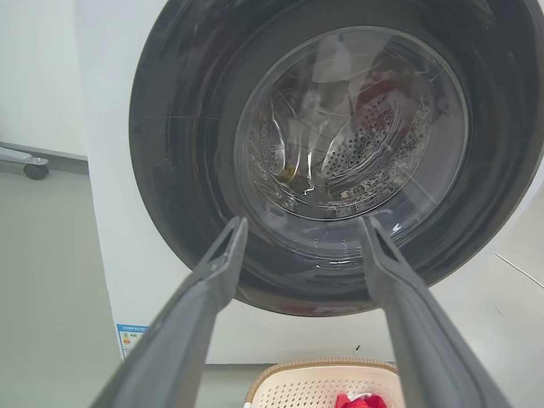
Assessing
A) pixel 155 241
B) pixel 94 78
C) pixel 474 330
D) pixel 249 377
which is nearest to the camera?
pixel 94 78

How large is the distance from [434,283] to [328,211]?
204 mm

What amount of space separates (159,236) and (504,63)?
1.463ft

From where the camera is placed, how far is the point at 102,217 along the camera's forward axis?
0.358 meters

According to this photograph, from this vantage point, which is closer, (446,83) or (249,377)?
(446,83)

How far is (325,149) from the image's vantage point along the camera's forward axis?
374 mm

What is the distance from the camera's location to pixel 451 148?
352 millimetres

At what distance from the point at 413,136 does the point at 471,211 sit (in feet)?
0.446

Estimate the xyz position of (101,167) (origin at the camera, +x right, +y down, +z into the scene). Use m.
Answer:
(-0.186, -0.040, 0.321)

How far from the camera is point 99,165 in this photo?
320mm

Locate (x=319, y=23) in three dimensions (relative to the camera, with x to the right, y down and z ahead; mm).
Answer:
(44, -164, 252)

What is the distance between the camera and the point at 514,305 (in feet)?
2.958

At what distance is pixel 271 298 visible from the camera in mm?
397

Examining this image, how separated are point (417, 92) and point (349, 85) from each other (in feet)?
0.285

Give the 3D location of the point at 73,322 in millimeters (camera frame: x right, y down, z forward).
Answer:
(-389, 234, 559)

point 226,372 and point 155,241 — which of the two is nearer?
point 155,241

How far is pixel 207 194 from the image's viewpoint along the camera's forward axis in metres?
0.340

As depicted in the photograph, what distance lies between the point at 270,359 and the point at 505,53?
0.582 m

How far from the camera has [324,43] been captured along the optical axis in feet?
0.900

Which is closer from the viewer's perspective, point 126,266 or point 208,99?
point 208,99

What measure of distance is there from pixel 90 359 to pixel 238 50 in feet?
1.857

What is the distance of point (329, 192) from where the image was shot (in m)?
0.407

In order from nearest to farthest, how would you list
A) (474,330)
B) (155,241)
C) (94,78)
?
(94,78)
(155,241)
(474,330)
